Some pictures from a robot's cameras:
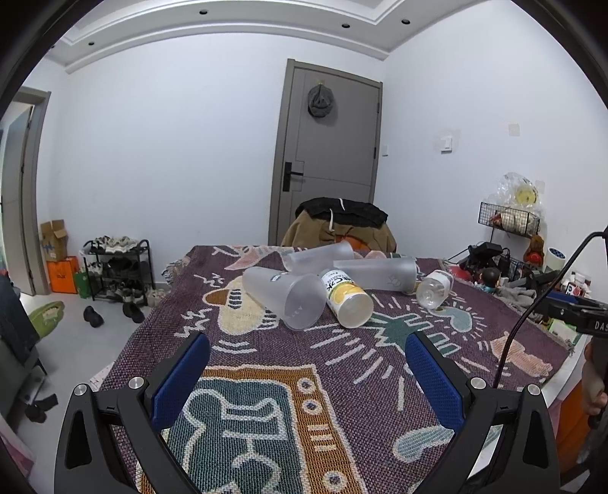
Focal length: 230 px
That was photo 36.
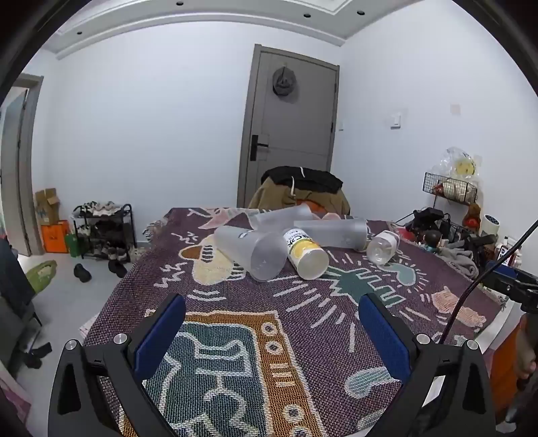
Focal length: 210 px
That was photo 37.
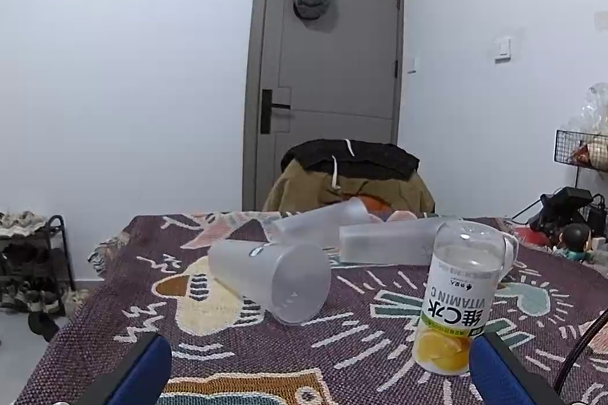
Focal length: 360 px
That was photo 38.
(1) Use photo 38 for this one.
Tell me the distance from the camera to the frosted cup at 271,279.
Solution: 331 mm
